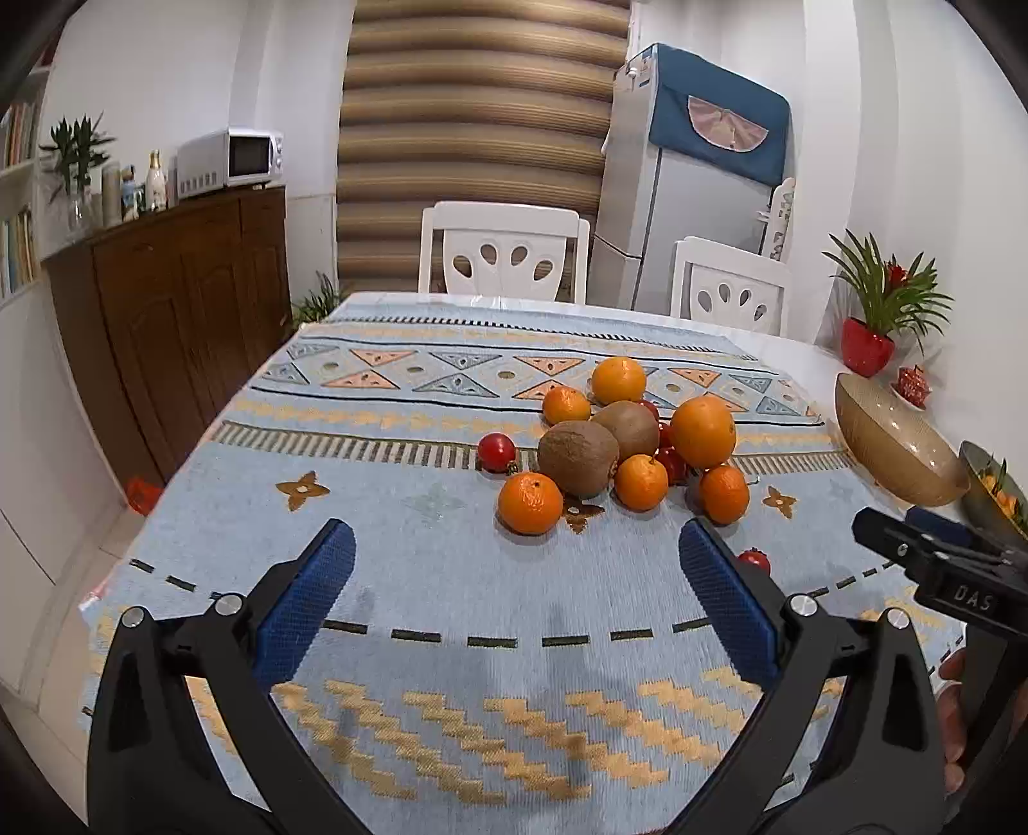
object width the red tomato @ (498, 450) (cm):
3.0
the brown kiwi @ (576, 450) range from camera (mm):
272
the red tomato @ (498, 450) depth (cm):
29.7
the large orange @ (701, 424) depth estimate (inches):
10.8
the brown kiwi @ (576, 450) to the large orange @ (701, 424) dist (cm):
9.8
